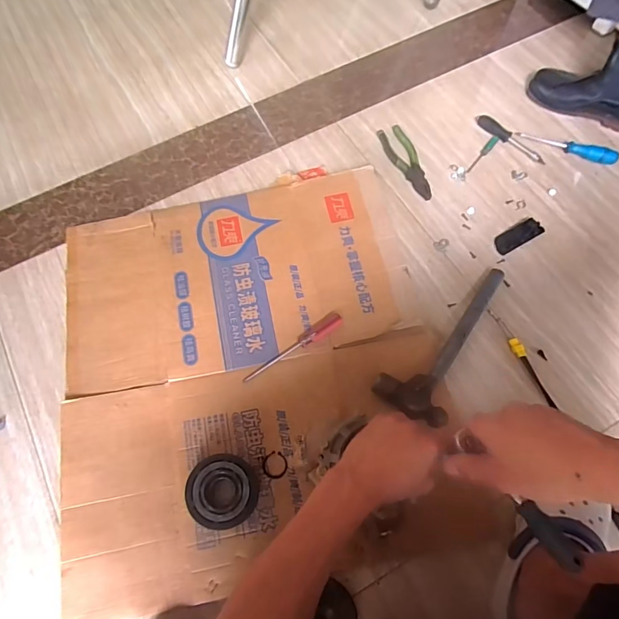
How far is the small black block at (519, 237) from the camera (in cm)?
78.3
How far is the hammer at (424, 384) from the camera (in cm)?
68.5
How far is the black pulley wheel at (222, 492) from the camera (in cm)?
59.6
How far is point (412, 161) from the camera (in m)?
0.846
